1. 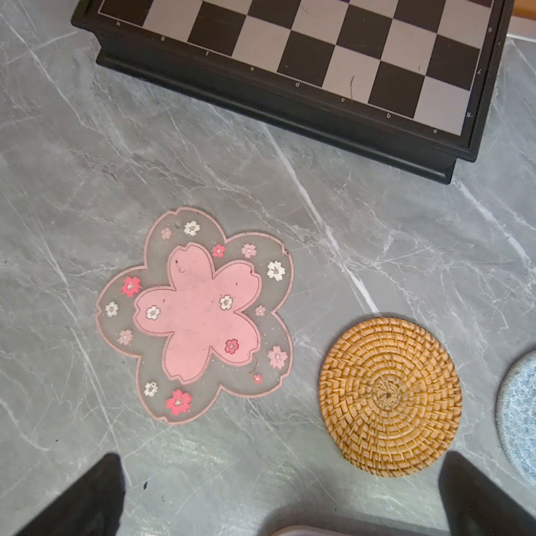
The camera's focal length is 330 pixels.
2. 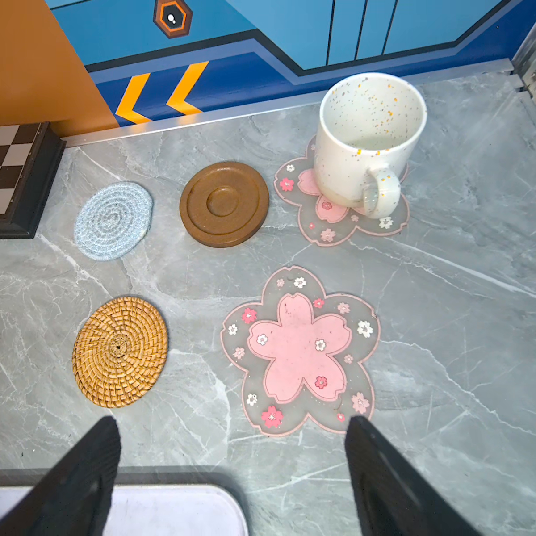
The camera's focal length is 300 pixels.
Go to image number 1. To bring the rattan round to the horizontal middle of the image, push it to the left.
